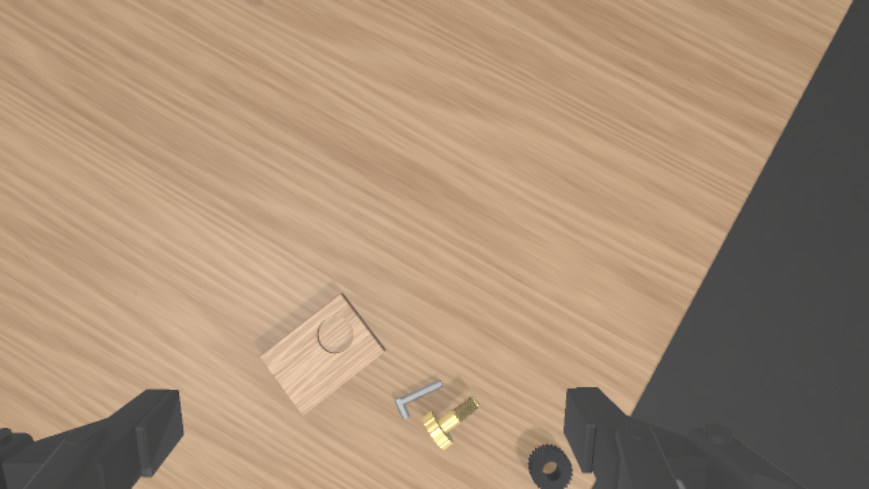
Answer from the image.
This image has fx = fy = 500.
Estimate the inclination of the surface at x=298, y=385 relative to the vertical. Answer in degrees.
90°

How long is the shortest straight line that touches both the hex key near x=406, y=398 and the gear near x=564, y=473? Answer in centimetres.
7.1 cm

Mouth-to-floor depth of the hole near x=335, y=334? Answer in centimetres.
0.4 cm

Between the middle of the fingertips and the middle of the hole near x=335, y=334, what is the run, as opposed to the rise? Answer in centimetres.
5.6 cm

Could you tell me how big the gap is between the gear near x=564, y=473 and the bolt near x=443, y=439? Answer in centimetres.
4.6 cm

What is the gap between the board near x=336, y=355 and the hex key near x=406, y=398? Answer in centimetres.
2.9 cm

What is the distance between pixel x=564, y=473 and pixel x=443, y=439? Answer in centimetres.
8.0 cm

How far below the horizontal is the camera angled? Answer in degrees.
85°

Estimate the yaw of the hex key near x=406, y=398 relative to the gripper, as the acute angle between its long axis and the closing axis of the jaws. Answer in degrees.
25°

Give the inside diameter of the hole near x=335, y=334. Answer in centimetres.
2.4 cm

